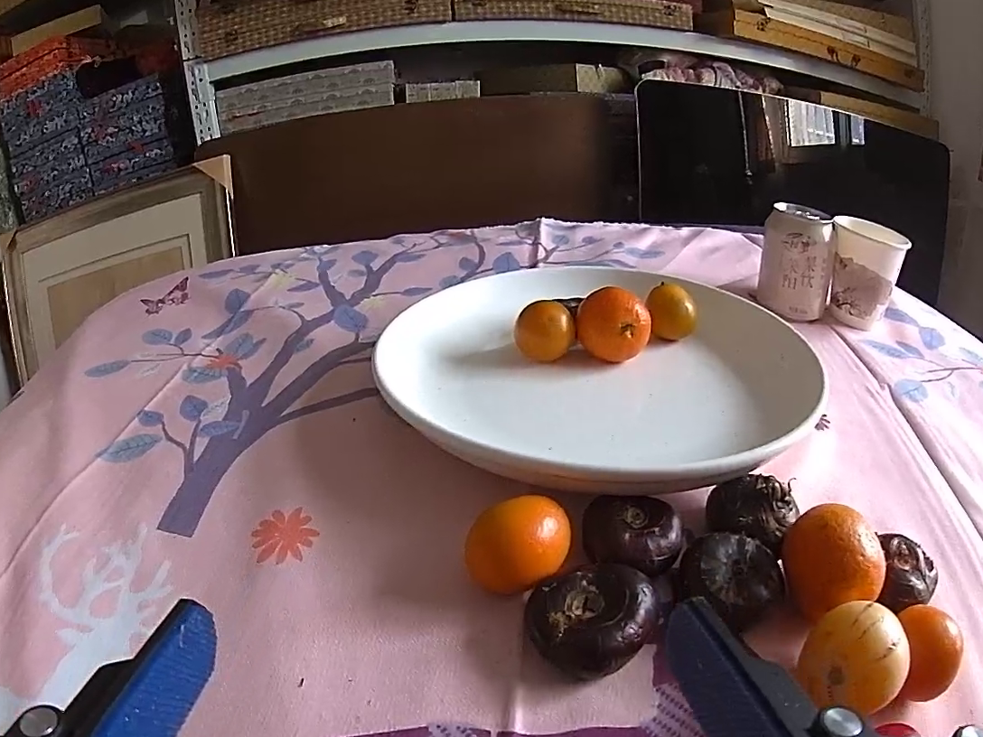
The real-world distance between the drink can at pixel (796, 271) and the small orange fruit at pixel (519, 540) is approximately 35cm.
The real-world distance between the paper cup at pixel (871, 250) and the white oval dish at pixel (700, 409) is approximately 24cm.
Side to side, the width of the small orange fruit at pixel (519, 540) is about 4cm.
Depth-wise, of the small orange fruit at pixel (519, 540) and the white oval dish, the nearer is the small orange fruit.
